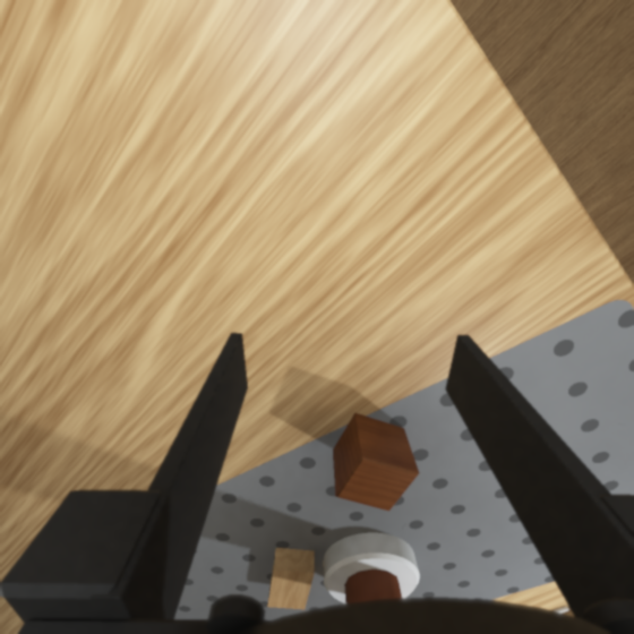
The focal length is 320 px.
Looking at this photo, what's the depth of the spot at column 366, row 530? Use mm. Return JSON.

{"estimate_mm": 293}

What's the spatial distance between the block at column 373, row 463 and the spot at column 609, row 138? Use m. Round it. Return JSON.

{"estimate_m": 0.99}

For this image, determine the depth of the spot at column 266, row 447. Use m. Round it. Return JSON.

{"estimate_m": 0.25}

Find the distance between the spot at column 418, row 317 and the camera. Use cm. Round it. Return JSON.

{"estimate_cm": 20}

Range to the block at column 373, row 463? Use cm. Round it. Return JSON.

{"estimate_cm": 20}

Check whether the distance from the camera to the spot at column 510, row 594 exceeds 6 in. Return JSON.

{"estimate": true}

